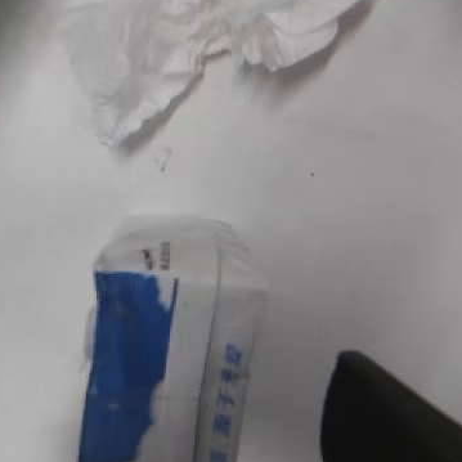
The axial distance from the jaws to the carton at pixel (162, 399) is 1.2 centimeters.
